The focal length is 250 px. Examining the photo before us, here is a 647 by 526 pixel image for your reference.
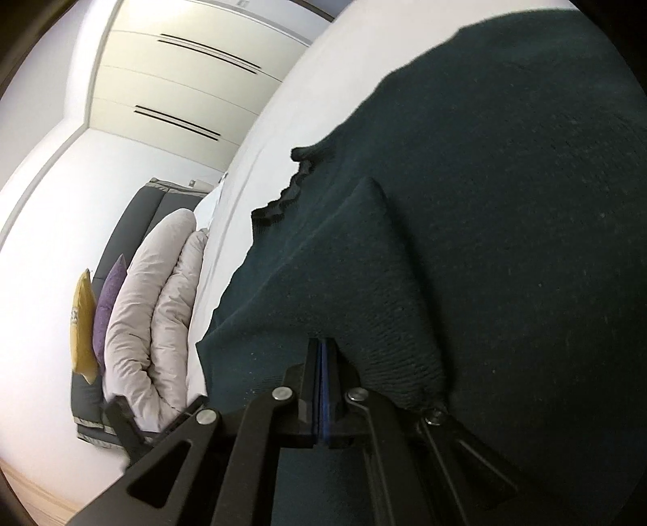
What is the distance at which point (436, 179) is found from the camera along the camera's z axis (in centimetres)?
11.4

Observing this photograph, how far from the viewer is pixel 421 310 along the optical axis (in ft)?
0.34

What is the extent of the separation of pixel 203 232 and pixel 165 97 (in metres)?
2.04

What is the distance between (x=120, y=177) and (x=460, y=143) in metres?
2.82

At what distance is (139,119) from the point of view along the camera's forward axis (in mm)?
1730

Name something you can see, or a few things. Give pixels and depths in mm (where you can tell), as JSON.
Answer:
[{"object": "sheet", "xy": [259, 162]}, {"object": "purple cushion", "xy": [106, 300]}, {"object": "puffy quilted beige duvet", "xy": [149, 307], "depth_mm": 738}, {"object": "yellow cushion", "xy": [83, 319]}]

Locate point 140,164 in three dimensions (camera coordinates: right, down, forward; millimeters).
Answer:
(-1972, -1230, 1935)

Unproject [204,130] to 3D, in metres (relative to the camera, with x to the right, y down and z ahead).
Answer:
(-1.292, -1.610, 2.132)

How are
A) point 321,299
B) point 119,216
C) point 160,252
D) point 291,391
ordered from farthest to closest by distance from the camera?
1. point 119,216
2. point 160,252
3. point 321,299
4. point 291,391

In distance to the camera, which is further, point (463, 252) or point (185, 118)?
point (185, 118)

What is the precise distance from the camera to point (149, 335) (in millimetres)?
699

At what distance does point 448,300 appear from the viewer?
0.336 ft

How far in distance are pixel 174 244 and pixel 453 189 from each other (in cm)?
105.4

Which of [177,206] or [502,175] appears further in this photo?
[177,206]

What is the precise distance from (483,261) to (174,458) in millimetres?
137

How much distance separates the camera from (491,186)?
9.2cm

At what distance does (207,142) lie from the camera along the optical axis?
7.460 ft

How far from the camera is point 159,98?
1617 millimetres
